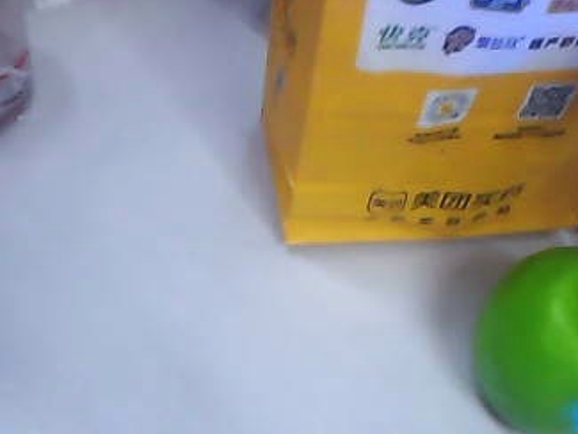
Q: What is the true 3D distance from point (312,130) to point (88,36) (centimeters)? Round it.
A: Best guess: 20cm.
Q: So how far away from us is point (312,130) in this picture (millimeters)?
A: 325mm from the camera.
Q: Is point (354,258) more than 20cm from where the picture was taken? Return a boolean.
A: True
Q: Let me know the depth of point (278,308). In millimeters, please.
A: Looks like 368mm.
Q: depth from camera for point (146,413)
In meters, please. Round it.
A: About 0.33m from the camera.
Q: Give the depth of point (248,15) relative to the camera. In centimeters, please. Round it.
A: Depth: 49cm.
